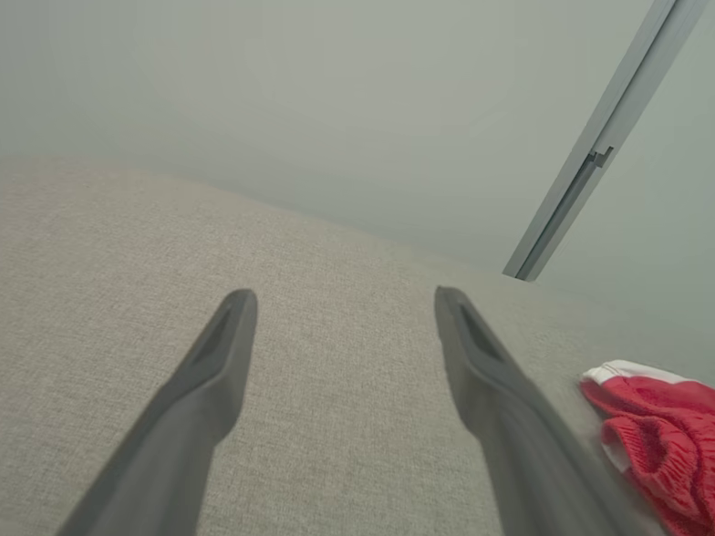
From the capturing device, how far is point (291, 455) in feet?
0.686

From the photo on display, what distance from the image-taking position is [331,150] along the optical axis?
694mm

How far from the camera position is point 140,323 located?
25.0 cm

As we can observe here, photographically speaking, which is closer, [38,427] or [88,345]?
[38,427]

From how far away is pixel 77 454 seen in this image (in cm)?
18.1

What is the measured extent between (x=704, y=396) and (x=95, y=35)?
2.590ft

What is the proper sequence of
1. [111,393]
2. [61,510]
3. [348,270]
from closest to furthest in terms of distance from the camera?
[61,510] < [111,393] < [348,270]

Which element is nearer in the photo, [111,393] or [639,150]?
[111,393]

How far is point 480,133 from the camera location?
68.1 cm

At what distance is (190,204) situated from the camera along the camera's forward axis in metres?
0.404

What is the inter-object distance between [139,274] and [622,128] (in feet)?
2.329

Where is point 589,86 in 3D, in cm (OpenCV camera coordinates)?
(33.7, -26.5, 64.6)

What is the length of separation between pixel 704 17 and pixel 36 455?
0.858 meters

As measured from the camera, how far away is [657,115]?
67.0 cm

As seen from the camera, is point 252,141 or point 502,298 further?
point 252,141

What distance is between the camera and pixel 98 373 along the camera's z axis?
0.704ft

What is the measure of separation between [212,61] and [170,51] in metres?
0.061

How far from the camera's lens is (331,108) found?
26.12 inches

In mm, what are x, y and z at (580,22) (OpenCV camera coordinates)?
(305, -337, 606)

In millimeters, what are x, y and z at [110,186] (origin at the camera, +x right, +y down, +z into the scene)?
(-218, -72, 390)

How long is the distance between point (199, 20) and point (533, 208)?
57.8 cm

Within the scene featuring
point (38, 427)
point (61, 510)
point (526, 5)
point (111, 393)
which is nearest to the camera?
point (61, 510)

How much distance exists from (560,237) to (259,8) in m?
0.596
